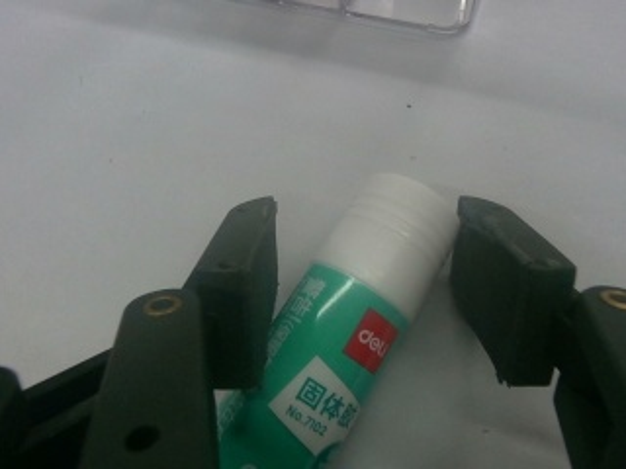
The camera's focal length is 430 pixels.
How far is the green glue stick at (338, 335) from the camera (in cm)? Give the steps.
Actual span ≈ 2.2 cm
Endpoints: (285, 303), (382, 362)
Span in pixels = √((382 - 285)² + (362 - 303)²) = 114 px
Depth = focal length · actual span / span in pixels = 430 · 2.2 / 114 = 8.3 cm
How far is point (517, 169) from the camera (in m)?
0.118
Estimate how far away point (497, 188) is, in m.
0.116
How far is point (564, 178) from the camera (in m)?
0.116
